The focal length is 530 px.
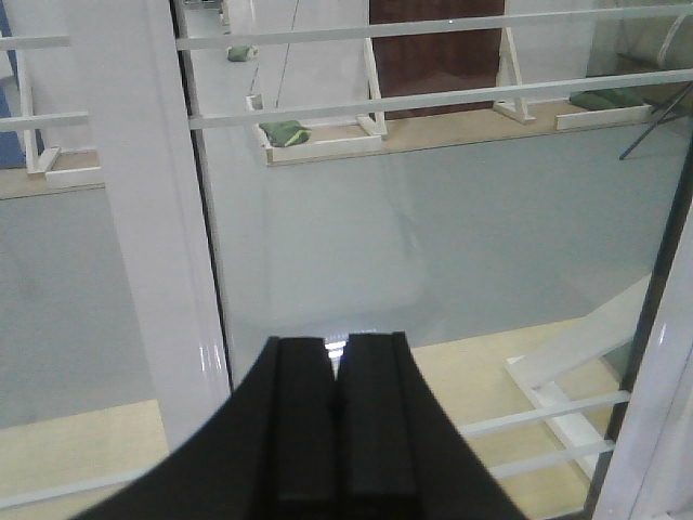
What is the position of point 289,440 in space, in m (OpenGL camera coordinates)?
(-0.007, -0.032, -0.084)

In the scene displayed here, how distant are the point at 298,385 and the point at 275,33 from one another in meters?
0.409

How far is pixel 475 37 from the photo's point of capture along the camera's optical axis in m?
0.483

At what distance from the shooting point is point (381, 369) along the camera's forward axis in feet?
0.320

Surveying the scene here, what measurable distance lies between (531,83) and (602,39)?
0.264 feet

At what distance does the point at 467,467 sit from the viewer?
0.242 feet

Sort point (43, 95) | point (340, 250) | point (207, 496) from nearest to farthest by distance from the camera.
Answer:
1. point (207, 496)
2. point (43, 95)
3. point (340, 250)

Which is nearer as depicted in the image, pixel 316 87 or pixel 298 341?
pixel 298 341

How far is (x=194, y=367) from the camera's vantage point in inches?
22.57

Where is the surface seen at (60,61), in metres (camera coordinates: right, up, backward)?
(-0.214, 0.140, -0.423)

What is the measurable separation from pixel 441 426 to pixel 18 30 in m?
0.457

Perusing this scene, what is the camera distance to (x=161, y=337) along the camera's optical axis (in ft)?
1.798

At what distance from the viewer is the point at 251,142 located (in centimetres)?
49.1

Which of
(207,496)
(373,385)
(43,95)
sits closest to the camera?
(207,496)

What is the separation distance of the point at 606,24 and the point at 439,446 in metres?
0.552

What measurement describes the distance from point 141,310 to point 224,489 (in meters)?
0.494

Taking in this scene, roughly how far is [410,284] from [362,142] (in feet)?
0.633

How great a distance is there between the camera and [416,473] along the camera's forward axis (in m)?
0.073

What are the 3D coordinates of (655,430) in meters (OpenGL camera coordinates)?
(0.504, -0.299, -0.829)

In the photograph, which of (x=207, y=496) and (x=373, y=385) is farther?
(x=373, y=385)

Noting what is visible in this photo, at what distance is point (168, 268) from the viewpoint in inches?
20.18

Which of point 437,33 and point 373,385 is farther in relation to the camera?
point 437,33

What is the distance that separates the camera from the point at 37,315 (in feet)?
1.753
